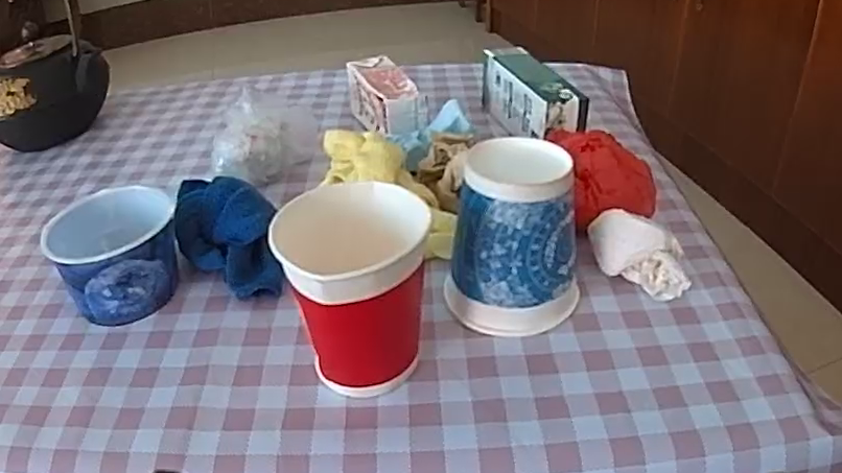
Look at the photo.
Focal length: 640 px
Suppose the black kettle gets bumped leftward in the photo. Does that move it toward the centre? Answer: No.
If the picture were flipped upside down, would the black kettle be below the tall blue-patterned mug? Answer: Yes.
If a fog effect that thickens with distance were added to this image, which of the red paper cup or the black kettle would look more washed out? Answer: The black kettle.
Someone behind the camera has a finger on the black kettle. Should I tell them to slide it left or right to reach the tall blue-patterned mug? Answer: Right.
If the picture were reflected across its vertical centre line, is the tall blue-patterned mug then to the right or left of the red paper cup? Answer: Left.
With a depth crop keeping only points closer than some threshold, which of the black kettle or the red paper cup could be kept while the other is removed? Answer: The red paper cup.
